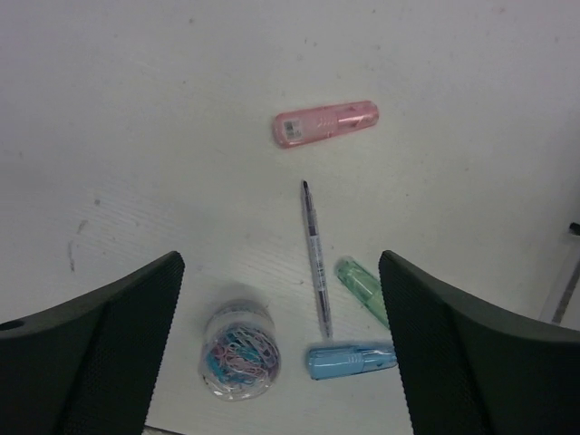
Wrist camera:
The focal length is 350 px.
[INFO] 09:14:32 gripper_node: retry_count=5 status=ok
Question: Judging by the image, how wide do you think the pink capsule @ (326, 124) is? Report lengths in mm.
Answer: 24mm

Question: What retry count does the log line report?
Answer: 5 retries

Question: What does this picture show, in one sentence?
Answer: It shows a pale work surface with a few small colourful objects, a thin pen-like item and a clear round container, seen between two dark gripper fingers.

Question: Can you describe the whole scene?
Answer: Two dark gripper fingers reach in from the bottom corners over a pale, slightly marked surface. On it lie a pink, a green and a blue rounded stick-like object, along with a thin pen-like item. A clear round container holding colourful paper clips sits between the fingers, and part of another object shows at the right edge.

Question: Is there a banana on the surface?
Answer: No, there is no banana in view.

